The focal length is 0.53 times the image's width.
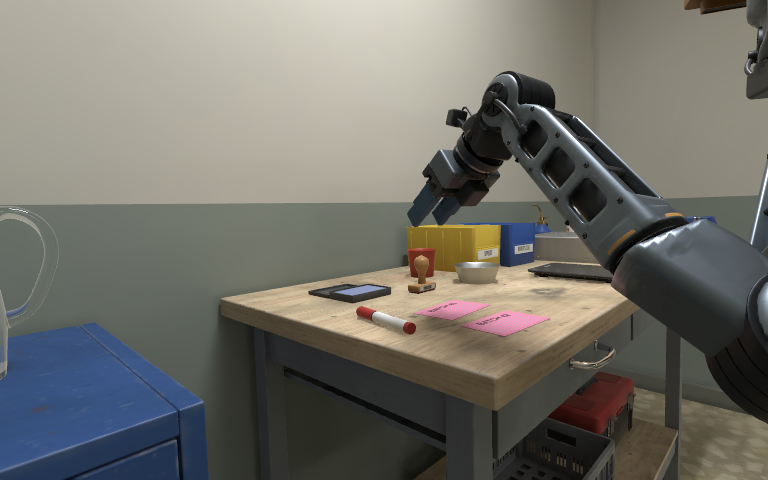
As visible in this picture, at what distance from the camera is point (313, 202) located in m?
1.053

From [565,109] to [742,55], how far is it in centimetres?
83.4

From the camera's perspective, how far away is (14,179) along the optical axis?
0.647m

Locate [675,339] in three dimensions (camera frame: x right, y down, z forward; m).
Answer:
(1.056, 0.360, 1.504)

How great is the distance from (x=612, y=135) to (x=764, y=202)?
2.324 m

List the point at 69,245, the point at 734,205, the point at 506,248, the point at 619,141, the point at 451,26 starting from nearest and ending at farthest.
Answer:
1. the point at 69,245
2. the point at 506,248
3. the point at 451,26
4. the point at 734,205
5. the point at 619,141

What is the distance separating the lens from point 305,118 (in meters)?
1.029

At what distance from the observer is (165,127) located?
31.50 inches

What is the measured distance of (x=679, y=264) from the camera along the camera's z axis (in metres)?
0.323

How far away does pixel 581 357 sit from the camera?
0.764m

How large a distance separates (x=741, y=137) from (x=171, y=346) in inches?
102.56

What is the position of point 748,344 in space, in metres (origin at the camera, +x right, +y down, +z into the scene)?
(0.255, 0.073, 0.290)

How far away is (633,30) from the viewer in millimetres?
2336

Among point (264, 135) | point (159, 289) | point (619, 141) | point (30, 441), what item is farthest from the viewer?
point (619, 141)

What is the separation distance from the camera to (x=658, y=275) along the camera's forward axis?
33.1 cm

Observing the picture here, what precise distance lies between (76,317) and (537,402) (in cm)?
77.1

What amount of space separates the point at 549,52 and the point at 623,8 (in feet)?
2.487

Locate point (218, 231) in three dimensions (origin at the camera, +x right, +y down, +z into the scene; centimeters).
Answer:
(-35.1, -1.8, 88.0)

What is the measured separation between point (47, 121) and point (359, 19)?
0.791 meters

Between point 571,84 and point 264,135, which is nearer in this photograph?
point 264,135

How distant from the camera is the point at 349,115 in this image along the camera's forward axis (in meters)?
1.130

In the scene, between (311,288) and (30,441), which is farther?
(311,288)
